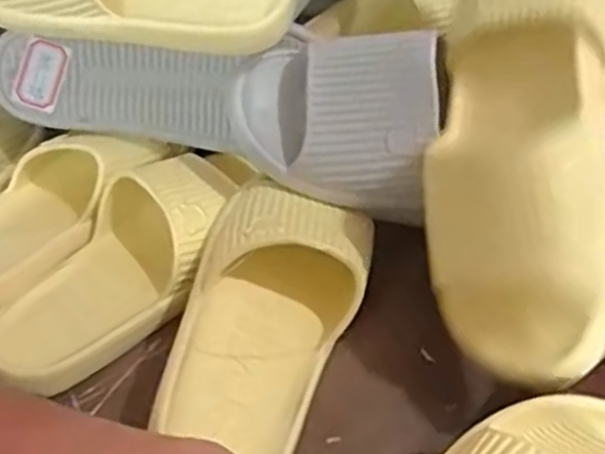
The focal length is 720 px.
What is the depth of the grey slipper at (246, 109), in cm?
53.9
